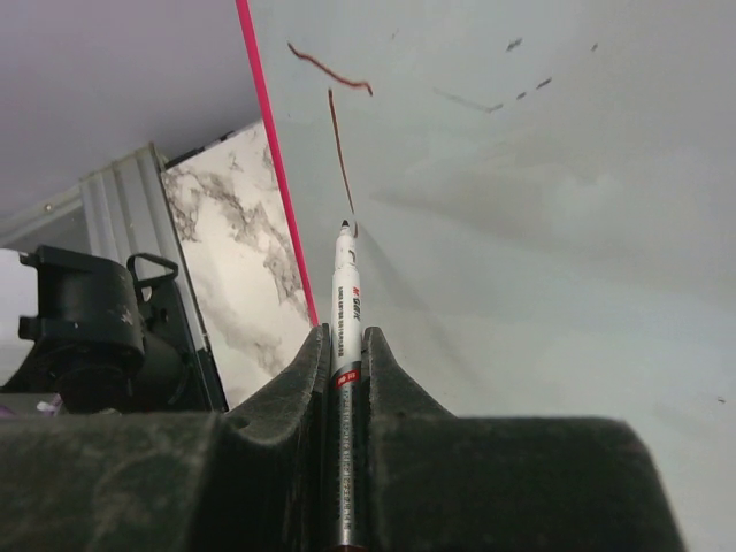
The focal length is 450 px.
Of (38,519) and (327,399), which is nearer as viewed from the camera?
(38,519)

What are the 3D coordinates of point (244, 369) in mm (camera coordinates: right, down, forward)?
(-105, 75, 372)

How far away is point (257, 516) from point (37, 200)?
600 millimetres

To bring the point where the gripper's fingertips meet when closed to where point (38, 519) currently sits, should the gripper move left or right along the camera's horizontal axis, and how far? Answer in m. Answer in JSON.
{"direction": "left", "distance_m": 0.017}

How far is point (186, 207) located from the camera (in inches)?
18.48

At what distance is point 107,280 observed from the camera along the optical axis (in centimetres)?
28.8

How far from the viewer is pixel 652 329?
165mm

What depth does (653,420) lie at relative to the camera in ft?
0.629

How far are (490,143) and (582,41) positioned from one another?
1.67 inches

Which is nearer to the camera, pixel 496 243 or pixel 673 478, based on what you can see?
pixel 496 243

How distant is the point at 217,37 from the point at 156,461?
51.8cm

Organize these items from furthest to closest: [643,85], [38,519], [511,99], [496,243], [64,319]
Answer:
1. [64,319]
2. [496,243]
3. [511,99]
4. [643,85]
5. [38,519]

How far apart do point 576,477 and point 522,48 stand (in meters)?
0.131

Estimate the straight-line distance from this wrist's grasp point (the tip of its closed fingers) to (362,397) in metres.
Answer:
0.044

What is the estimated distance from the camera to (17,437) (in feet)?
0.111

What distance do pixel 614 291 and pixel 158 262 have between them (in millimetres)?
367

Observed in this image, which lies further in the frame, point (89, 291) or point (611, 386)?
point (89, 291)

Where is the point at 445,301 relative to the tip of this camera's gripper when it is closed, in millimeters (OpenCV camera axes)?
(42, -8, 73)

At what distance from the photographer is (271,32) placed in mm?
177

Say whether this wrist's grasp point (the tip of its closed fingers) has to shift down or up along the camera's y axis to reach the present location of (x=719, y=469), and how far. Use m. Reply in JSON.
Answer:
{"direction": "down", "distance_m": 0.060}

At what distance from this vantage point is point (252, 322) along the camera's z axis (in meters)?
0.391

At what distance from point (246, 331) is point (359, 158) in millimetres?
237

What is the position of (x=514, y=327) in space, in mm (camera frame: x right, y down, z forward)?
(65, 22, 205)

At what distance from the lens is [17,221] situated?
505 mm

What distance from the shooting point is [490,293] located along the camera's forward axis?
0.662 feet

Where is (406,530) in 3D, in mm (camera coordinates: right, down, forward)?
(2, 17, 29)

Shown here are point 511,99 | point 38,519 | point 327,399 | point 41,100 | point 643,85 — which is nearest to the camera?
point 38,519
